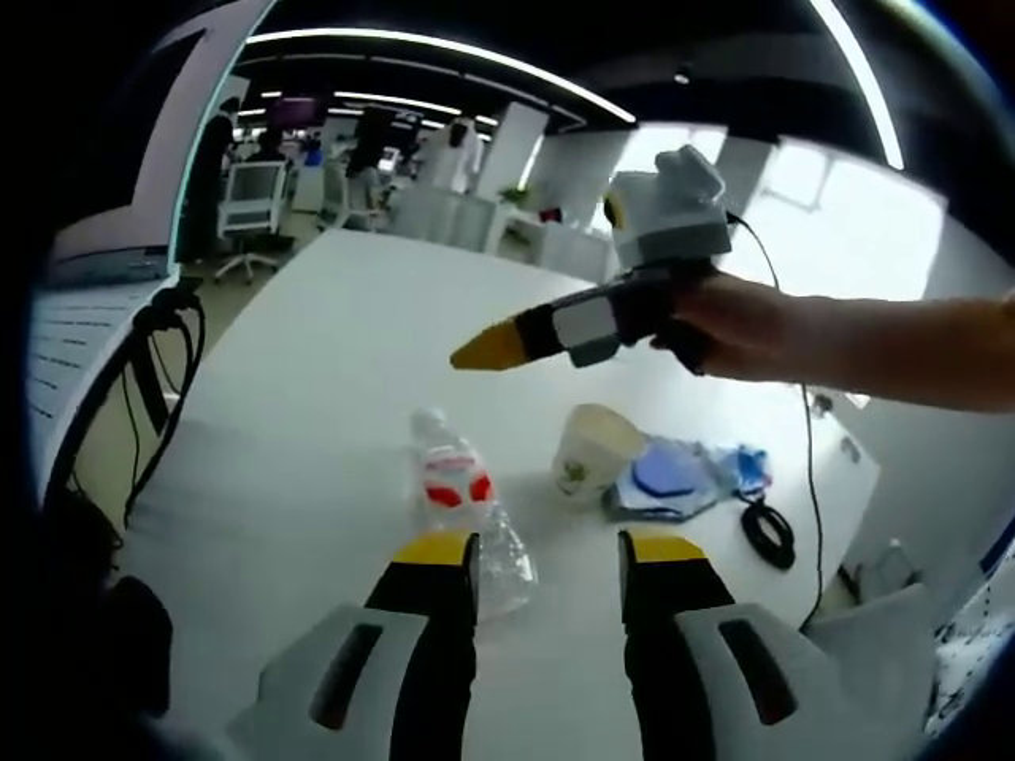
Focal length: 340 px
To fit around the pale paper cup @ <595, 449>, the fingers should spread 86mm.
Out of the white bench @ <317, 363> and the pale paper cup @ <595, 449>, closest to the camera is the pale paper cup.
The straight-line distance between the pale paper cup @ <595, 449> and the white bench @ <317, 363> is 319mm.
